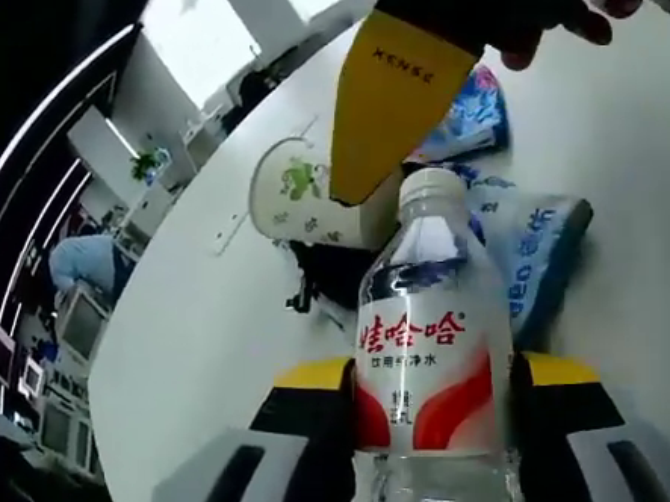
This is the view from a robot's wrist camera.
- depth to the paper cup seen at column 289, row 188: 180 mm
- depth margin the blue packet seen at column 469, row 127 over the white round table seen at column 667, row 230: 113 mm
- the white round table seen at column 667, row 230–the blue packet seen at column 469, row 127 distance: 155 mm
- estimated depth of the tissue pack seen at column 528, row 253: 129 mm
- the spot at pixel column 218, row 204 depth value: 536 mm
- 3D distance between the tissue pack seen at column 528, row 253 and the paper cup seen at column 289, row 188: 132 mm
